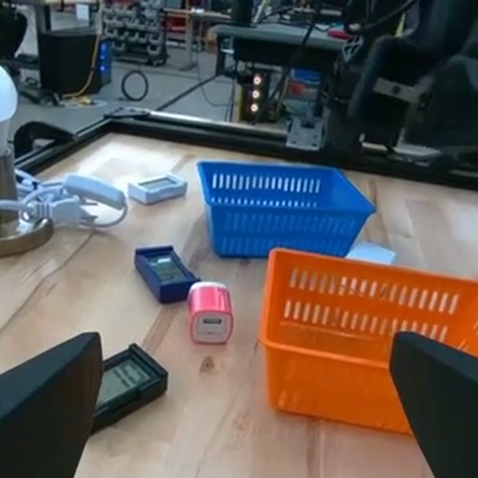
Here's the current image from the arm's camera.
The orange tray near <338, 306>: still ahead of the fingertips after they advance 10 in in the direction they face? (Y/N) N
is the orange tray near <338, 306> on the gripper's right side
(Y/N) Y
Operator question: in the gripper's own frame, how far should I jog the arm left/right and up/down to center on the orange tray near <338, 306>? right 3.1 in, then down 3.3 in
